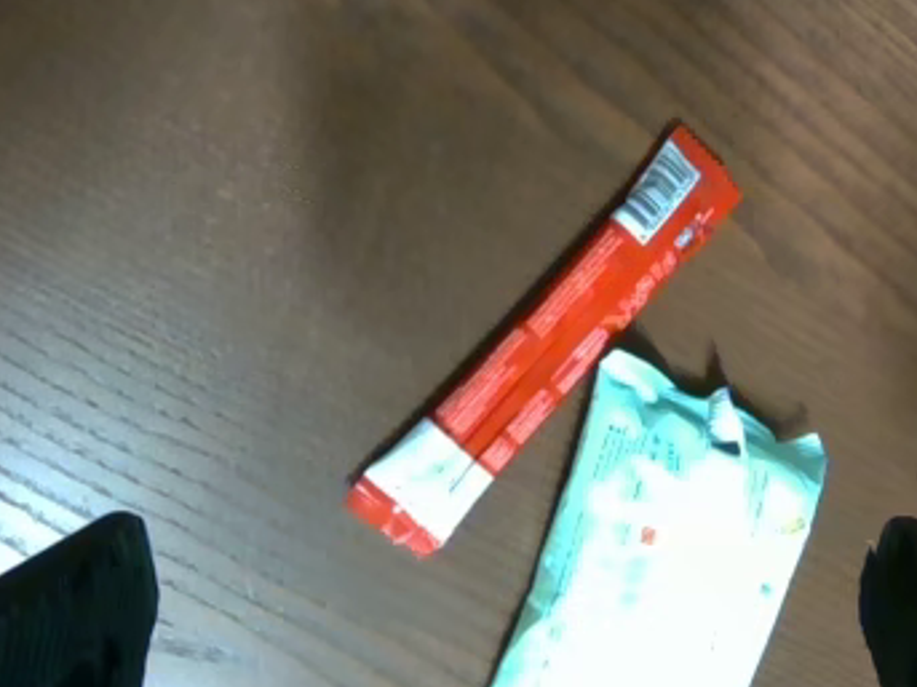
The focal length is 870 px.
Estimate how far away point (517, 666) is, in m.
0.259
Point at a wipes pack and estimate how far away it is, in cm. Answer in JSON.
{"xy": [691, 495], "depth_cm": 25.6}
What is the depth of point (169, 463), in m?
0.246
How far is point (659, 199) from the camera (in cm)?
27.0
